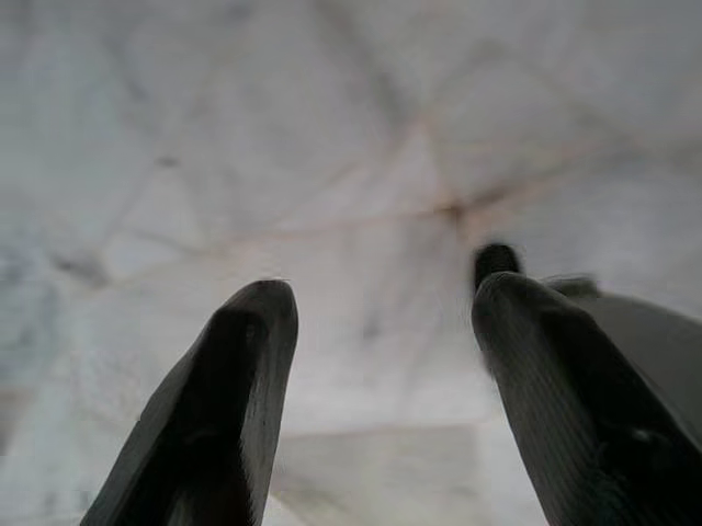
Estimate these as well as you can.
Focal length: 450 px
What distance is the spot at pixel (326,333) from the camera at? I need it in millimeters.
about 677 mm
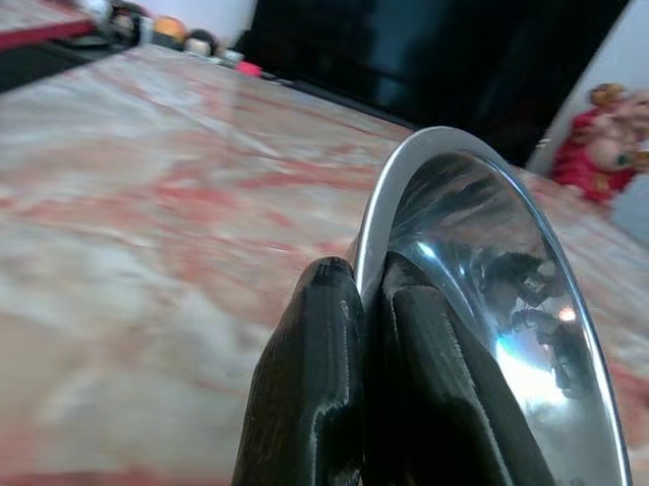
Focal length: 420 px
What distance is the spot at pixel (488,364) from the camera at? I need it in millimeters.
about 62 mm
